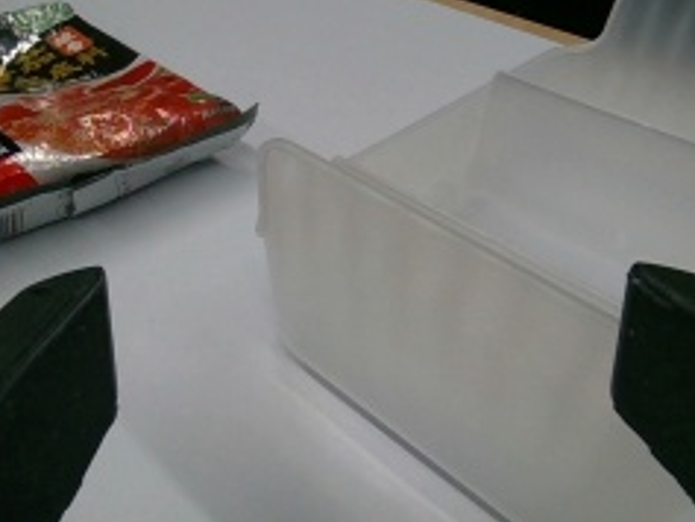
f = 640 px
Q: distance camera the bin located at (505,326)
Report lengths in millimeters.
A: 134
Q: Pixel (617,476) — depth in millimeters?
A: 140
Q: Pixel (101,16) and pixel (244,274): which one is nearer to the camera?
A: pixel (244,274)
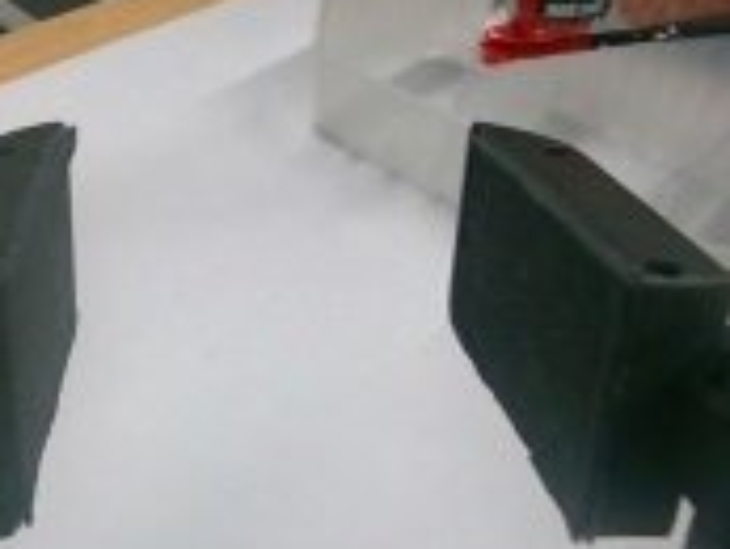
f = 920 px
Q: distance camera the container located at (622,99)
Report lengths in millimeters.
A: 517
Q: Pixel (390,432) — depth in millimeters?
A: 352
Q: Pixel (635,200) and pixel (297,31): which one is nearer to the camera?
A: pixel (635,200)
